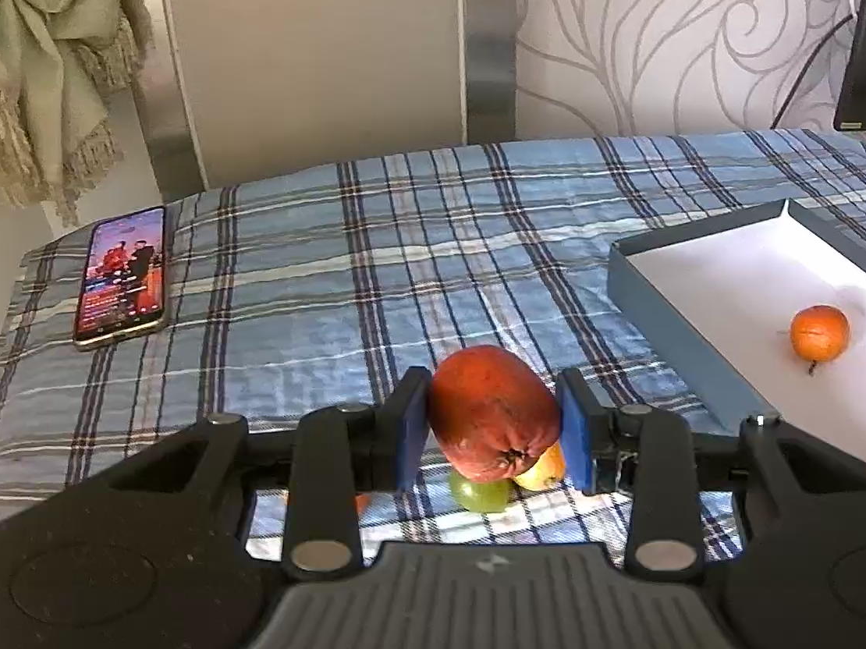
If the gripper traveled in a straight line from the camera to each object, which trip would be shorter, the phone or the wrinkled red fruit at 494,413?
The wrinkled red fruit
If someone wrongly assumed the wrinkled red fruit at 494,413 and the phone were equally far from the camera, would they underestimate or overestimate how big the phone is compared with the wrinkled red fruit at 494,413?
Underestimate
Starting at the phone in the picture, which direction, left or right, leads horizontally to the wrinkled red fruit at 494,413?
Right
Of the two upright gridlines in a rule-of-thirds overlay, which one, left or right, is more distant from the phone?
Right
